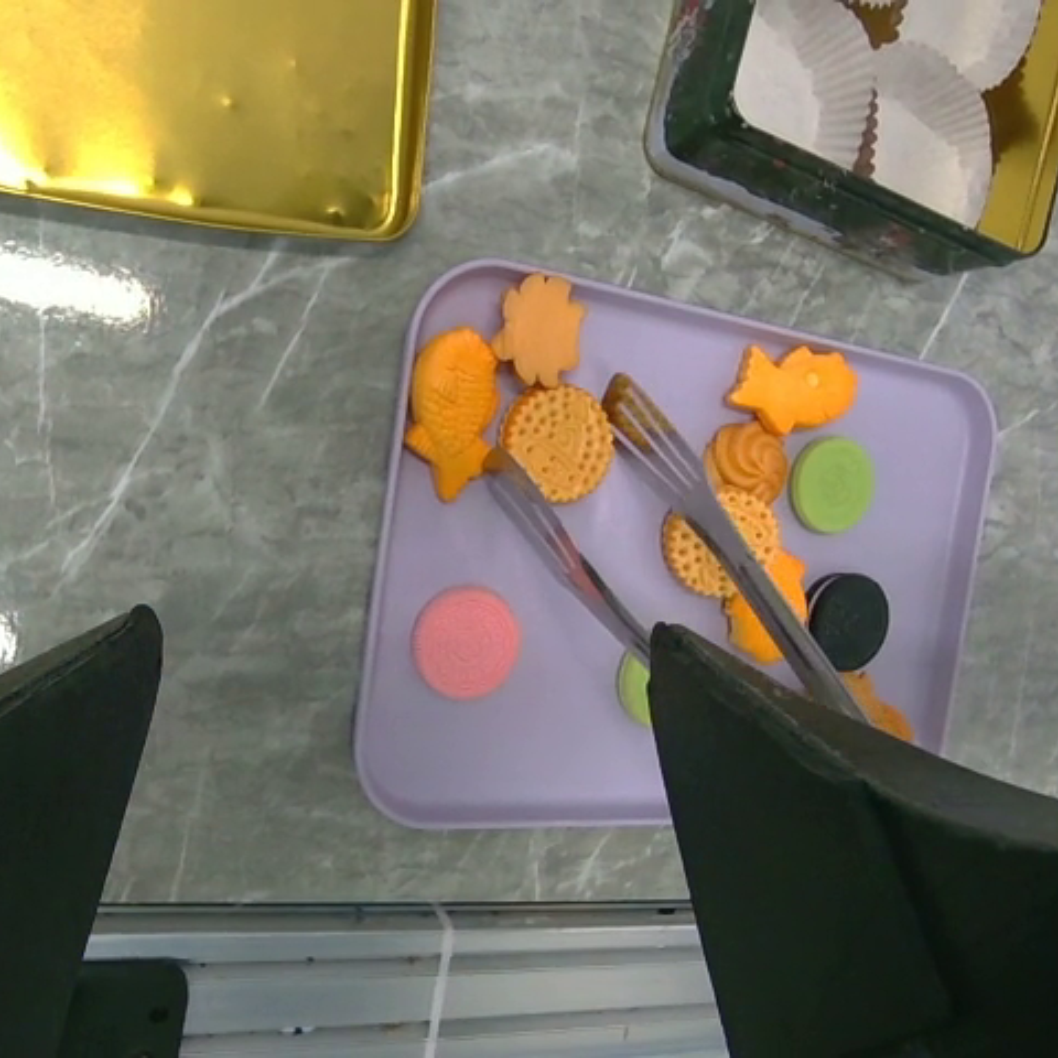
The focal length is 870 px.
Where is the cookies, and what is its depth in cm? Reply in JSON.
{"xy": [560, 444], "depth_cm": 33.9}
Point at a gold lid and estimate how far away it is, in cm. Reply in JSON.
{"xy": [153, 98], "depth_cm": 28.6}
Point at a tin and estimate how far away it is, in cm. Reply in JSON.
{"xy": [794, 188], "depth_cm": 33.8}
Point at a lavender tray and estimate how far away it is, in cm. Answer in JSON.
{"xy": [483, 776], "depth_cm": 35.5}
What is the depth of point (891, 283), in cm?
40.6
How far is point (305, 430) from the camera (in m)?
0.318
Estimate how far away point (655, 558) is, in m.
0.371
